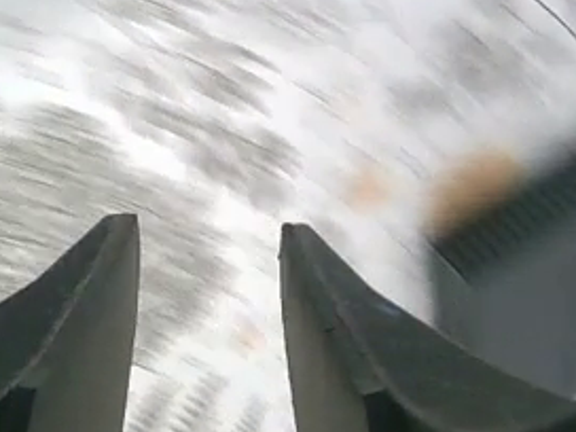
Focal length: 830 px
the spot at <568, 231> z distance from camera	12.4 inches
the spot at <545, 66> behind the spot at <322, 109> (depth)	1.6 inches
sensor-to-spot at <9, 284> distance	8.7 inches
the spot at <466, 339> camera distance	13.1 inches
